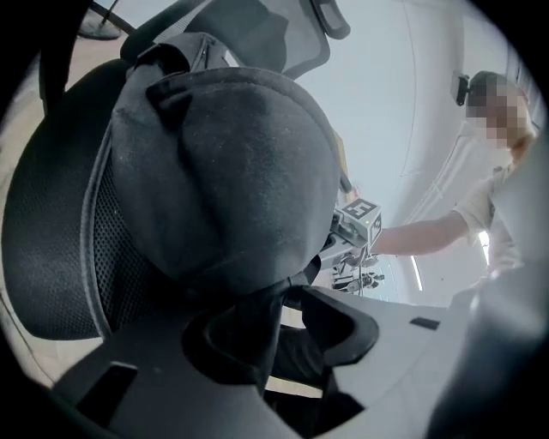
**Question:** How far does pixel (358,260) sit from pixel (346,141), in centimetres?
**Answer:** About 170.7 cm.

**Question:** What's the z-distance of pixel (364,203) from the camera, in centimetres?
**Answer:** About 21.8 cm.

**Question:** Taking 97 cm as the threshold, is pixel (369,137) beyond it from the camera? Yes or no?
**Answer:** Yes.

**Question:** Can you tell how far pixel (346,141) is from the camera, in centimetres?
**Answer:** About 133.3 cm.

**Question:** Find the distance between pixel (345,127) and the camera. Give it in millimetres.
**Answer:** About 1180 mm.

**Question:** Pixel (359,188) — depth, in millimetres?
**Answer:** About 1978 mm.

